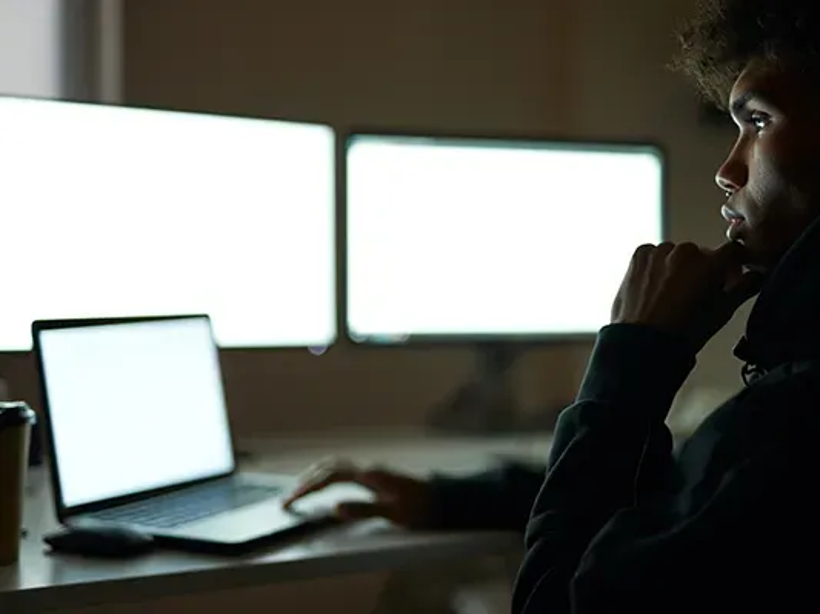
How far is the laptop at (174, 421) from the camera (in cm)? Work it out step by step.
Endpoints: (52, 493), (370, 493)
Real size ≈ 36.7 cm
Apparent size = 370 − 52 = 318 px
Focal length ≈ 1090 px
Depth = focal length × real size / apparent size = 1090 × 36.7 / 318 = 125.8 cm
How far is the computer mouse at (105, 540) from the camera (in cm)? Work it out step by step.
Endpoints: (44, 541), (154, 541)
Real size ≈ 10.7 cm
Apparent size = 154 − 44 = 110 px
Depth = focal length × real size / apparent size = 1090 × 10.7 / 110 = 106.0 cm
